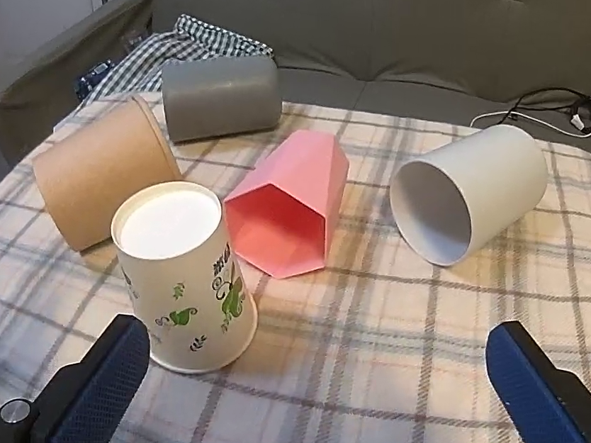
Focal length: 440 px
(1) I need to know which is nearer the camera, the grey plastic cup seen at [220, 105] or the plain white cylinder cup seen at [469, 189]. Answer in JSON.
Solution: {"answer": "plain white cylinder cup"}
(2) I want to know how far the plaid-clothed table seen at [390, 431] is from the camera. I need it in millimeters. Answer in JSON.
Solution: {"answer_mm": 191}
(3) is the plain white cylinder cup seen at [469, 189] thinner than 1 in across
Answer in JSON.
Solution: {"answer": false}
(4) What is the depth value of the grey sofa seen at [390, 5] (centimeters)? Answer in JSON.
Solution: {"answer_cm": 87}
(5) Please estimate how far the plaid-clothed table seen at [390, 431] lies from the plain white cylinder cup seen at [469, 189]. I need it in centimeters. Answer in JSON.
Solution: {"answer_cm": 14}
